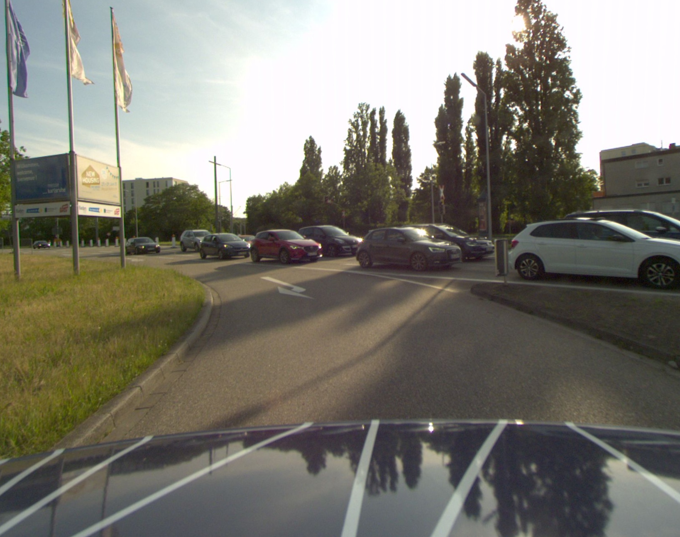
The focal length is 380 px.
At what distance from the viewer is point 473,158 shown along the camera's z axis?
59559mm

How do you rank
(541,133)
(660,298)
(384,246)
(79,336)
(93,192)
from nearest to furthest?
(79,336) < (660,298) < (384,246) < (93,192) < (541,133)

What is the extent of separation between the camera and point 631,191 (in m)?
55.5

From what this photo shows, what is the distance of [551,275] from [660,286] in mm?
2024

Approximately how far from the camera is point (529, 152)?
135 ft

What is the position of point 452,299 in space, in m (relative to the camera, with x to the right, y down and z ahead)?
(2.43, 0.65, 7.93)

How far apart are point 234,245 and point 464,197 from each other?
154 feet

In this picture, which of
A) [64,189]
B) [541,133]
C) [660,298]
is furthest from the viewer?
[541,133]

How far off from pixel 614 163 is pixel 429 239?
63.4m

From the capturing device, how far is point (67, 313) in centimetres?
837

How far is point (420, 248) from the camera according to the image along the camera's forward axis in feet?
38.0

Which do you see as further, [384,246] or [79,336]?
[384,246]

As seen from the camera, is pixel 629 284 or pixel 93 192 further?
pixel 93 192

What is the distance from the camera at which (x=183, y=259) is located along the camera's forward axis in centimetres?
2539

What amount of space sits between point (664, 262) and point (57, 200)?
17.4m

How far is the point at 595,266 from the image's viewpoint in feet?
24.8

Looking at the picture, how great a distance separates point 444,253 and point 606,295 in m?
4.70

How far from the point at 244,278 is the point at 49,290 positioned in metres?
5.23

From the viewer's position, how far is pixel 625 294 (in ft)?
24.1

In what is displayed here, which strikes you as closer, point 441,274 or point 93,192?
point 441,274

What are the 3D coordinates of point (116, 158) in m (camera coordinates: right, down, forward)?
(-9.25, -4.66, 16.44)

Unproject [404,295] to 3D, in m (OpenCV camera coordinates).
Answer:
(1.57, 0.61, 8.80)

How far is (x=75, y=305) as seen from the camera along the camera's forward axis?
9172 mm
